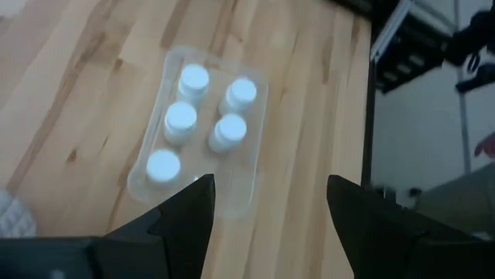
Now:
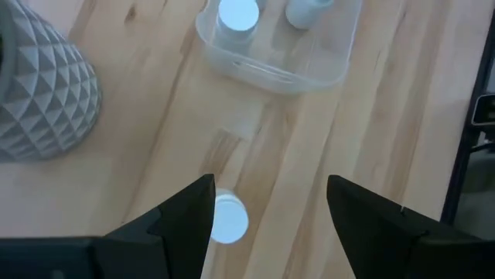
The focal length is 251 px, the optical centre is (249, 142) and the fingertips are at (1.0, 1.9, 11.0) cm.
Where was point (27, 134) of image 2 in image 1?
out of view
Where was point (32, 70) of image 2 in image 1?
out of view
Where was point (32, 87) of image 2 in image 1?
out of view
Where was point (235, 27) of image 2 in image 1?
[160, 178]
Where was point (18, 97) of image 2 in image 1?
out of view
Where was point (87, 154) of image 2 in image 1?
out of view
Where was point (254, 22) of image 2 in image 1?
[176, 172]
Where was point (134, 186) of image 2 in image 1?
out of view
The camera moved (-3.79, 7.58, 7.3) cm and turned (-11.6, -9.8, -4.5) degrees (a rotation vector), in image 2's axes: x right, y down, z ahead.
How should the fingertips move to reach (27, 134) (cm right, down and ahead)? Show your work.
In image 1: out of view, so can't triangulate
Depth ≈ 16.8 cm
Right of the camera ≈ -15.1 cm
Down from the camera ≈ -0.5 cm
Offset = (right, down, depth) − fingertips = (-15.1, -0.5, 16.8) − (1.0, 1.9, 11.0) = (-16.1, -2.4, 5.8) cm
Between the fingers? no
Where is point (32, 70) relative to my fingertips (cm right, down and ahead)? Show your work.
In image 1: out of view, so can't triangulate
Depth ≈ 15.5 cm
Right of the camera ≈ -13.6 cm
Down from the camera ≈ -4.5 cm
Offset = (right, down, depth) − fingertips = (-13.6, -4.5, 15.5) − (1.0, 1.9, 11.0) = (-14.6, -6.4, 4.5) cm
Between the fingers? no
